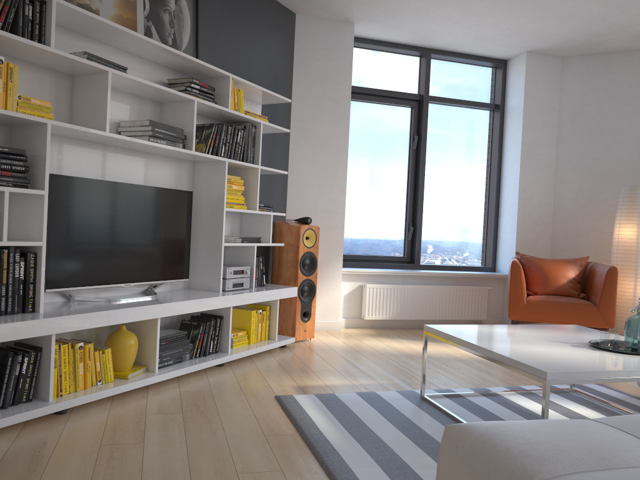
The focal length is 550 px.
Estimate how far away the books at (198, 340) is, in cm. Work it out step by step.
Edges: (194, 320), (201, 356)
True span ≈ 25.3 cm
Span in the image = sqrt((201 - 194)^2 + (356 - 320)^2) = 37 px
Depth = focal length * true span / span in the image = 550 * 25.3 / 37 = 376.1 cm
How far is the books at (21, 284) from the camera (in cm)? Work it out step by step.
Edges: (22, 256), (21, 313)
True span ≈ 28.3 cm
Span in the image = sqrt((22 - 21)^2 + (313 - 256)^2) = 57 px
Depth = focal length * true span / span in the image = 550 * 28.3 / 57 = 273.1 cm
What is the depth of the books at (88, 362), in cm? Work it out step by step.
Edges: (88, 342), (87, 389)
True span ≈ 25.1 cm
Span in the image = sqrt((88 - 87)^2 + (389 - 342)^2) = 47 px
Depth = focal length * true span / span in the image = 550 * 25.1 / 47 = 293.7 cm
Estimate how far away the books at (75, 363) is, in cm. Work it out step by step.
Edges: (69, 339), (82, 389)
True span ≈ 27.5 cm
Span in the image = sqrt((82 - 69)^2 + (389 - 339)^2) = 52 px
Depth = focal length * true span / span in the image = 550 * 27.5 / 52 = 290.9 cm
